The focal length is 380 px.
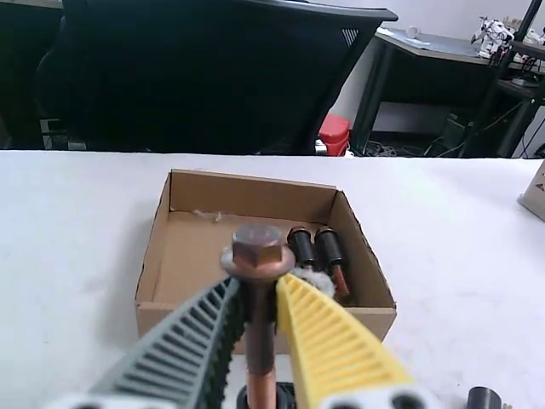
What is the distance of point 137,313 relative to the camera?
0.727ft

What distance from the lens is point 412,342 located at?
0.914 feet

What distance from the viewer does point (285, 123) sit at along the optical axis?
70.0cm

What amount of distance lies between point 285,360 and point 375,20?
0.534 meters

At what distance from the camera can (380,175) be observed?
1.721 feet

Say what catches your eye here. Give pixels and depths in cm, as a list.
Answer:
- copper-coloured bolt (254, 327): 12.5 cm

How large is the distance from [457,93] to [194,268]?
81.48 inches

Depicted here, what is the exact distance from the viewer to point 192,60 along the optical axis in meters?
0.564

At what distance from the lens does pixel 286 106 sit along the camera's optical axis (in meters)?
0.669

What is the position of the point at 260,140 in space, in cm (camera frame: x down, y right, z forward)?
(-11.7, -2.2, 70.1)

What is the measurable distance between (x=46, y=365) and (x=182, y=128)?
18.78 inches

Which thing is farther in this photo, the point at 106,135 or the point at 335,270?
the point at 106,135

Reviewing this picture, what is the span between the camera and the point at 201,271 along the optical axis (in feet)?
1.004

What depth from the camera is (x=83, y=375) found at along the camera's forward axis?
0.224 metres

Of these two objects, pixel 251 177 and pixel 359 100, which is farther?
pixel 359 100

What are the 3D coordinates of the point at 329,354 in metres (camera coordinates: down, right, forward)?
(0.035, 0.013, 0.090)

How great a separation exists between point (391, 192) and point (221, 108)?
1.023 ft

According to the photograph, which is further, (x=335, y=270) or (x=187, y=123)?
(x=187, y=123)
